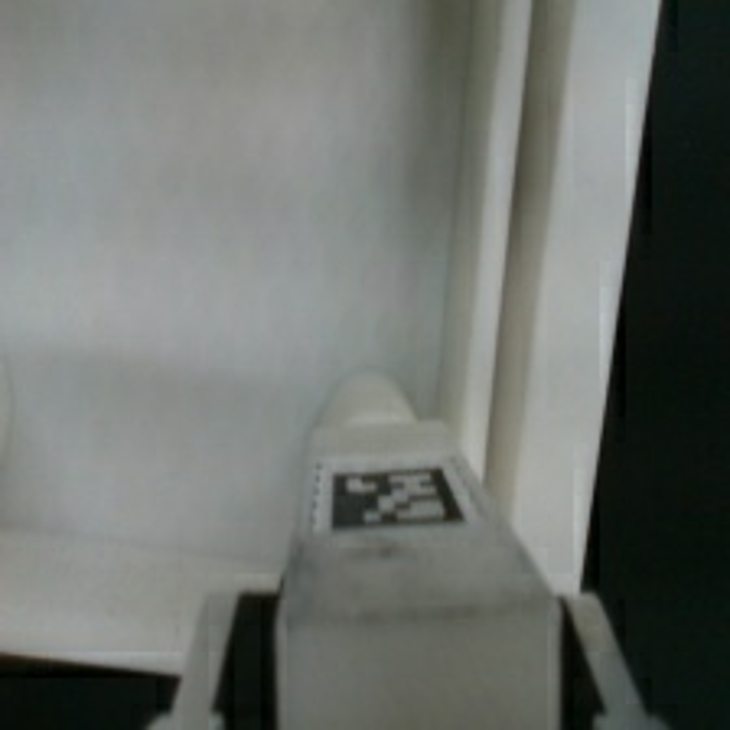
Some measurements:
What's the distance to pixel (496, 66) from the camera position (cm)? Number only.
11.9
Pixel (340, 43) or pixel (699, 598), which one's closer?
pixel (340, 43)
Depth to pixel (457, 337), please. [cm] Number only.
13.2
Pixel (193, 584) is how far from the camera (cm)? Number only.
14.0
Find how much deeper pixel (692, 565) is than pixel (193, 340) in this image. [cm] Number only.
2.4
